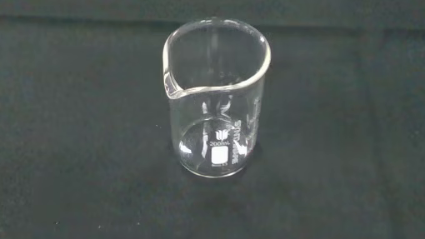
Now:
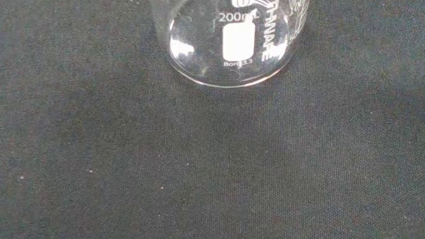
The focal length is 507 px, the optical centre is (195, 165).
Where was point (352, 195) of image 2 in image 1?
[280, 236]
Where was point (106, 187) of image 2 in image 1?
[146, 232]
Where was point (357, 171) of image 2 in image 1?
[283, 223]
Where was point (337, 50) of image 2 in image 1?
[274, 157]
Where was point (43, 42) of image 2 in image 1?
[107, 150]
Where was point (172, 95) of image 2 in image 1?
[182, 181]
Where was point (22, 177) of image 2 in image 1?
[99, 227]
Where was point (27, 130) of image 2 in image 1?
[100, 200]
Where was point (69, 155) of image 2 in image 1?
[125, 214]
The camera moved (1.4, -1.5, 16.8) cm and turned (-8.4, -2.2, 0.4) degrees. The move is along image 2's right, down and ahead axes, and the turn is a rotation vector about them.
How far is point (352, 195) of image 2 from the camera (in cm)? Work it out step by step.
Same point in image 1: (280, 236)
Lens distortion: small
With the camera's turn undone = (280, 236) rotated by (8.4, 2.2, -0.4) degrees = (300, 161)
Disparity in x = 300 - 352 = -52 px
Pixels from centre = 300 - 195 = 105 px
Depth = (focal length · move right - pixels from centre · move ahead) / disparity = (507 · 1.4 - 105 · 16.8) / (-52) = (709.8 - 1764) / (-52) = -1054.2 / (-52) = 20.3 cm
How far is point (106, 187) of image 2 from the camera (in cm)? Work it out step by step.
Same point in image 1: (146, 232)
Lens distortion: small
With the camera's turn undone = (146, 232) rotated by (8.4, 2.2, -0.4) degrees = (166, 157)
Disparity in x = 166 - 106 = 60 px
Pixels from centre = 166 - 195 = -29 px
Depth = (focal length · move right - pixels from centre · move ahead) / disparity = (507 · 1.4 - (-29) · 16.8) / 60 = (709.8 - (-487.2)) / 60 = 1197 / 60 = 19.9 cm
